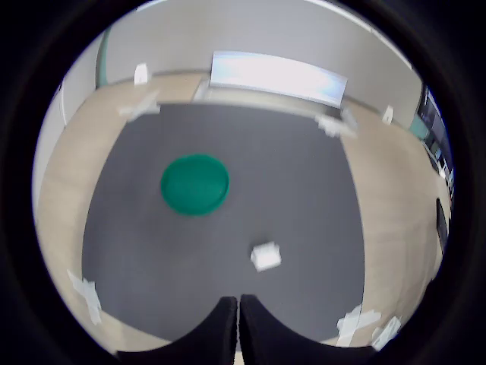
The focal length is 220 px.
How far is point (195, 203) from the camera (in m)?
0.25
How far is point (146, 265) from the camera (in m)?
0.20
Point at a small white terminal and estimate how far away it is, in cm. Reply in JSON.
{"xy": [265, 256], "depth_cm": 21.1}
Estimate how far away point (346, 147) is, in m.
0.34
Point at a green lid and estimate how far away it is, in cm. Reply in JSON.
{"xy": [194, 184], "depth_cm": 25.9}
